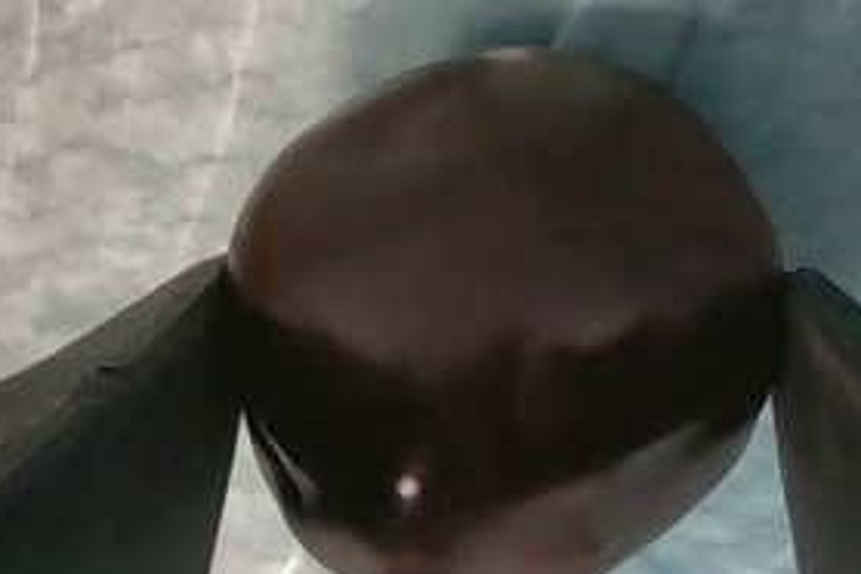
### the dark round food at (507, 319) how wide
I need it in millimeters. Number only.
62

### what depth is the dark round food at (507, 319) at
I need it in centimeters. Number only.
12.1

